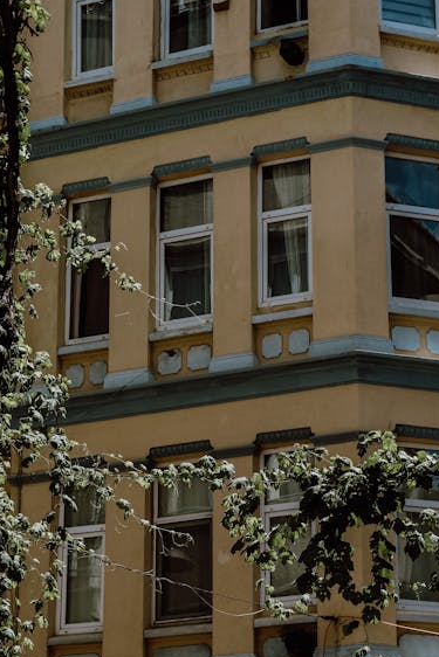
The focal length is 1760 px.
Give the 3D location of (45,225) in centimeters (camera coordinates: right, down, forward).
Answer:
(-216, -128, 2181)

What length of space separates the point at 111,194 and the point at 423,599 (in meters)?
6.25

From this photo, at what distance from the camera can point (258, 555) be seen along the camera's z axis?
1366cm

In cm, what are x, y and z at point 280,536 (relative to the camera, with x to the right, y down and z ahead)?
(47, 160, 1353)

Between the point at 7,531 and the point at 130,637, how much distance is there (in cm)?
687

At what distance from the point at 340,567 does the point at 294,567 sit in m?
5.96

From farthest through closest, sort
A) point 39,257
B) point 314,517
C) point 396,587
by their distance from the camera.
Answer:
point 39,257 → point 396,587 → point 314,517

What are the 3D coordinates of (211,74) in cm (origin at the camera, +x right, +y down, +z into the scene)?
(-10, -305, 2106)

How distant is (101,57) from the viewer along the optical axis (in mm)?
22051

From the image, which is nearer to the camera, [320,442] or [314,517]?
[314,517]

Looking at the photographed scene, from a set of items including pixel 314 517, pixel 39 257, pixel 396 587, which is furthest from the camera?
pixel 39 257

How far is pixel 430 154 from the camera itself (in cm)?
2024

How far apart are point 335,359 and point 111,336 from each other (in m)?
3.11

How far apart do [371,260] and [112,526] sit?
424 centimetres

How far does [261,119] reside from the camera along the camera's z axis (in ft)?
67.0

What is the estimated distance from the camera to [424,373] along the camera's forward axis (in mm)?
19142

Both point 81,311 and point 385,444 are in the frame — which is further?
point 81,311

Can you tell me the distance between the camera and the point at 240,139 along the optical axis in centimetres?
2051

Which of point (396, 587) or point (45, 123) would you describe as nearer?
point (396, 587)

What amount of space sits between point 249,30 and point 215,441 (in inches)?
195

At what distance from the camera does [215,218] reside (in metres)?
20.4

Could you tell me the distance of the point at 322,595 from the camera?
13185mm

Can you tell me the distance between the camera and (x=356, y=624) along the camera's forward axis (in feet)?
45.3
